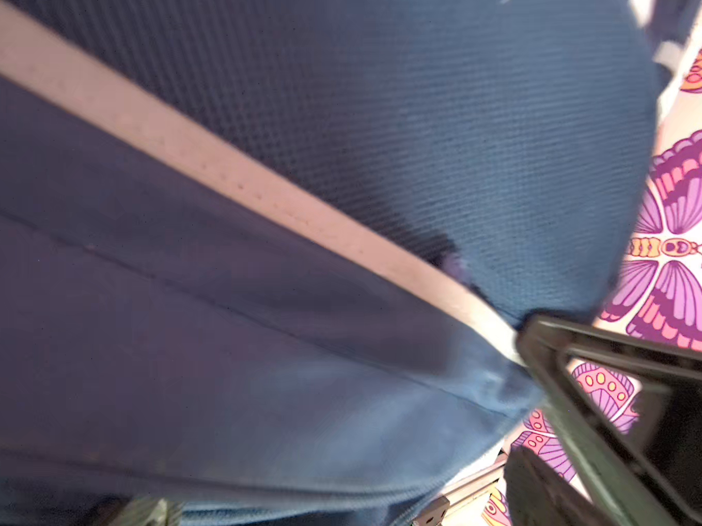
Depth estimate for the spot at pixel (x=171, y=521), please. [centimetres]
8.2 centimetres
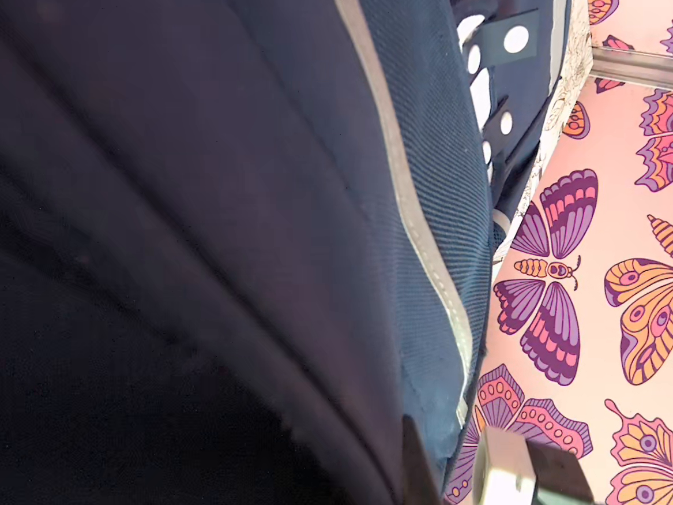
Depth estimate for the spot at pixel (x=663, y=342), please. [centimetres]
49.5 centimetres
